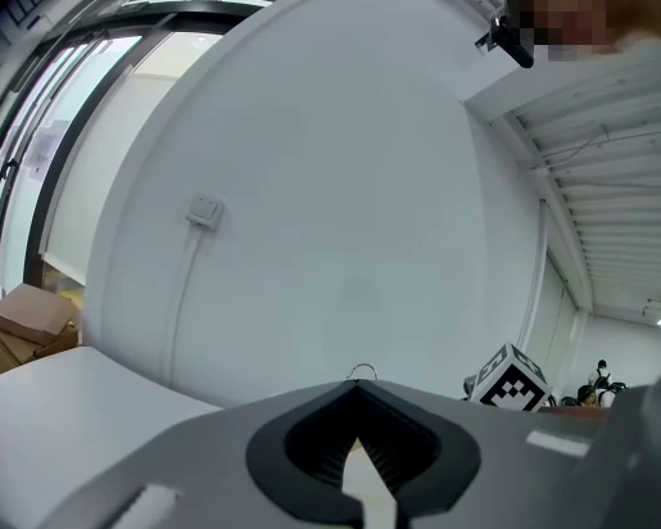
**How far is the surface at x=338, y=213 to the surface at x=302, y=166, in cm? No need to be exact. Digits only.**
20

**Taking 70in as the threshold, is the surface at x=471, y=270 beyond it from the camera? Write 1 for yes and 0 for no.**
0

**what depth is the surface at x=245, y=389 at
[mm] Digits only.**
549

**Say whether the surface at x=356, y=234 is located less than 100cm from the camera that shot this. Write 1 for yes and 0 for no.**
1

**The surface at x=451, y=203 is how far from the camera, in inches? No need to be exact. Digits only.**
30

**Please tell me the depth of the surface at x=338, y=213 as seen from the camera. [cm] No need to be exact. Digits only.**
64

